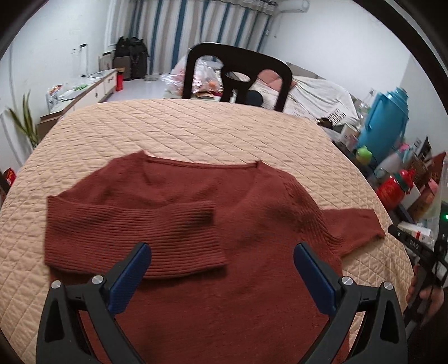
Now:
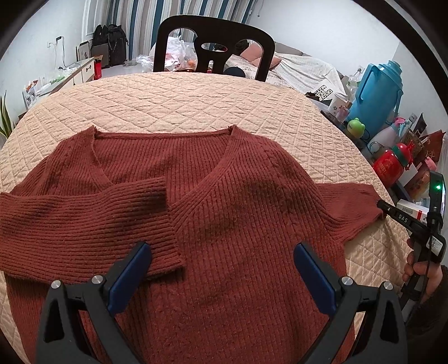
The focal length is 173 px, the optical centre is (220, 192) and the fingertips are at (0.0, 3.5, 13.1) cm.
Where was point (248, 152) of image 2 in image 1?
[271, 184]
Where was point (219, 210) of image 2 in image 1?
[250, 228]
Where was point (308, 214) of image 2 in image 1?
[314, 233]
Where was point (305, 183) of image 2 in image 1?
[312, 210]
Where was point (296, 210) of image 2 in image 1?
[305, 230]
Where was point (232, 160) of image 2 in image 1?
[259, 190]
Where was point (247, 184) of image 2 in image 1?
[270, 209]
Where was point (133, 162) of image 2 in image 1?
[182, 186]
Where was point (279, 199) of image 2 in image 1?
[292, 221]
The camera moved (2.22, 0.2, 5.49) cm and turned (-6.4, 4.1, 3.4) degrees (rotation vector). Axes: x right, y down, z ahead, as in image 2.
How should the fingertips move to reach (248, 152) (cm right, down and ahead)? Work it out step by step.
Match in image 1: (271, 184)
Lens distortion: too large to triangulate
Depth ≈ 18.0 cm
Right of the camera ≈ 3.0 cm
Down from the camera ≈ -4.3 cm
From the fingertips = (right, down, depth) − fingertips = (3.0, -4.3, 18.0) − (0.0, 3.5, 13.1) = (3.0, -7.8, 4.9) cm
Would the fingertips close on that exact spot? no
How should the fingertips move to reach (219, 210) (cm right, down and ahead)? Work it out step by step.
Match in image 1: (250, 228)
Lens distortion: too large to triangulate
Depth ≈ 13.8 cm
Right of the camera = (x − centre x) × depth / focal length = (219 − 220) × 13.8 / 173 = -0.1 cm
Down from the camera = (y − centre y) × depth / focal length = (210 − 192) × 13.8 / 173 = 1.4 cm
From the fingertips = (right, down, depth) − fingertips = (-0.1, 1.4, 13.8) − (0.0, 3.5, 13.1) = (-0.1, -2.1, 0.7) cm
Would the fingertips close on that exact spot? maybe
